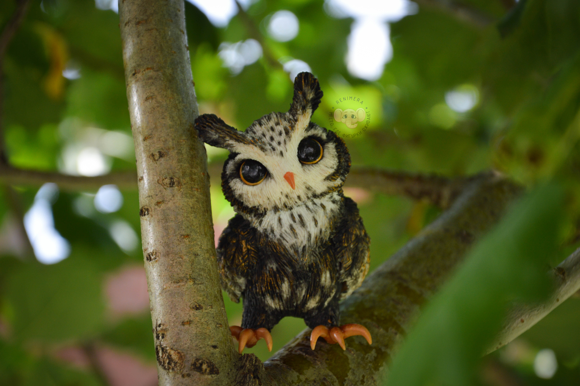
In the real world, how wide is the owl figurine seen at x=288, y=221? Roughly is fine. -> 0.05 meters
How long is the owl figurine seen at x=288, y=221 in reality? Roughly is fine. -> 0.11 meters
